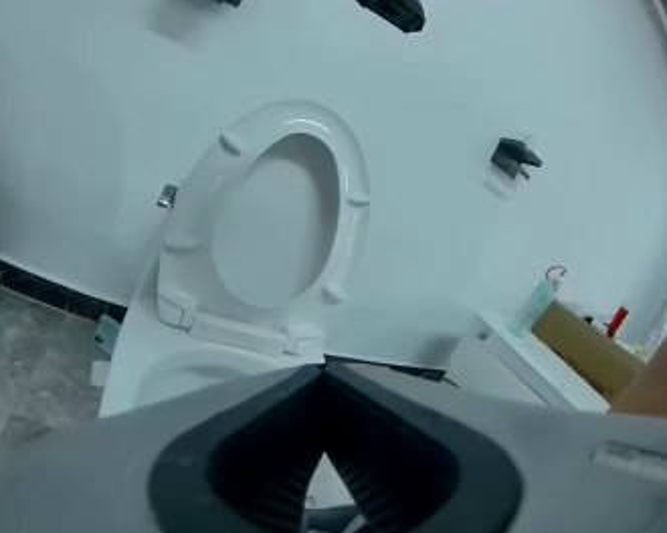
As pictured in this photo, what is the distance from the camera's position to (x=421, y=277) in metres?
1.16

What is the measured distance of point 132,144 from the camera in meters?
0.65

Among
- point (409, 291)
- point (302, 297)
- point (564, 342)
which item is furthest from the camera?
point (564, 342)

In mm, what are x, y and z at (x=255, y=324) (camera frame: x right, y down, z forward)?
(-140, 107, 545)

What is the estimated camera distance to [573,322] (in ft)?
4.46

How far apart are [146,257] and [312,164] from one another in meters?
0.58

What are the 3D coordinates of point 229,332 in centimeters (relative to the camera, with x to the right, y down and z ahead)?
(-17.8, 11.7, 51.1)

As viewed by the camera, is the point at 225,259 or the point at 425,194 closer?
the point at 225,259

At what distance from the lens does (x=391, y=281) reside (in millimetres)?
1121

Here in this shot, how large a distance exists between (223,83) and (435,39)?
65.4 cm

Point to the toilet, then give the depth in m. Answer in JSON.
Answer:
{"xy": [267, 215], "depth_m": 0.552}

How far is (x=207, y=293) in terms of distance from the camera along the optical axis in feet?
1.63

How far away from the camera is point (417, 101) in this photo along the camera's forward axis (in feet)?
2.76

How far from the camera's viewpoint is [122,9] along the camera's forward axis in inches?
19.04

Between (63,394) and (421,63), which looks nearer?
(63,394)

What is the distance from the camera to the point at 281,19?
0.62m

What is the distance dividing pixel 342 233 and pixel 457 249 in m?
0.74

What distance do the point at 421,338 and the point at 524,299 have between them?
25.13 inches
